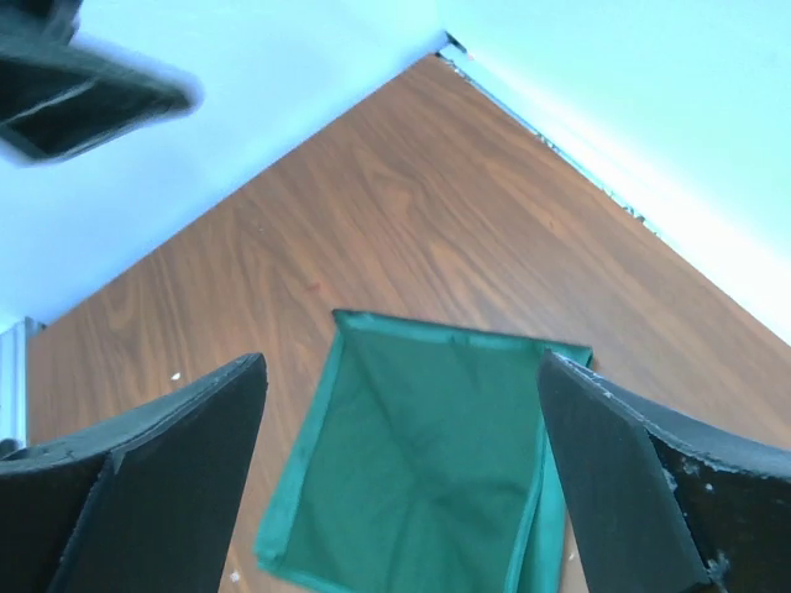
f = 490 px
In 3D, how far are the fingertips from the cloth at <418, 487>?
28.4cm
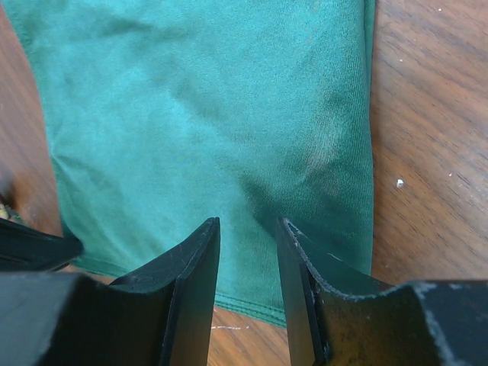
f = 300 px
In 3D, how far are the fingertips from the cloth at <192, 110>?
7.7cm
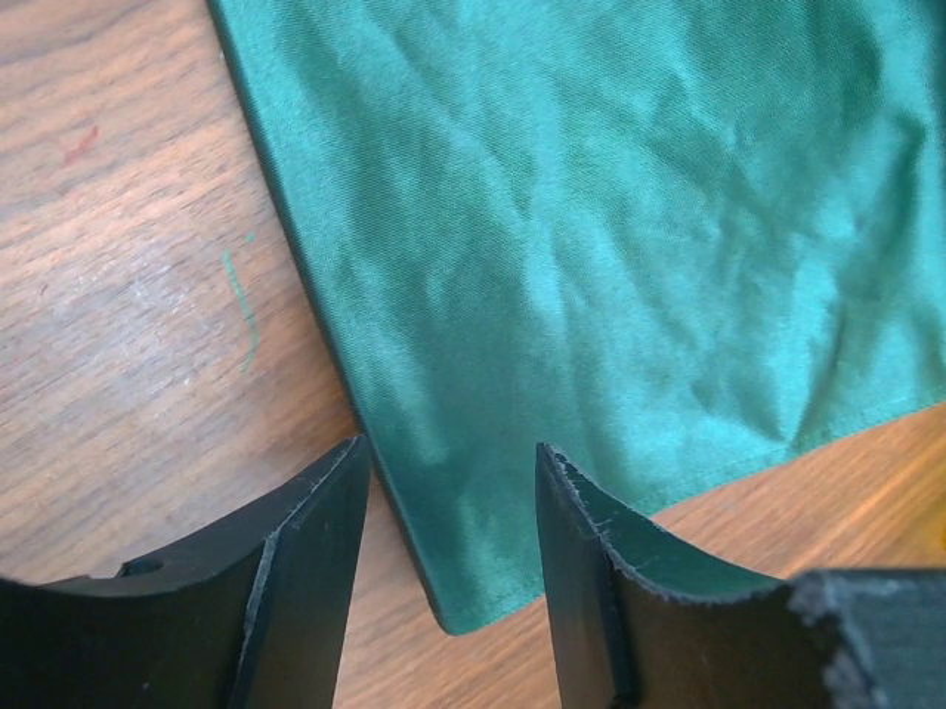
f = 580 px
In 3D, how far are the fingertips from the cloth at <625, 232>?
9.6cm
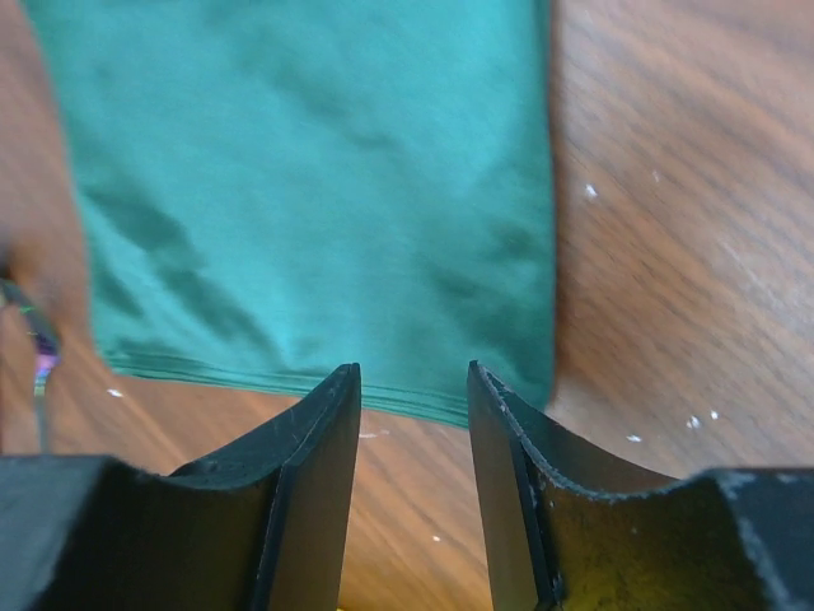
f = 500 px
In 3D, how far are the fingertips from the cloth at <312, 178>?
9.9cm
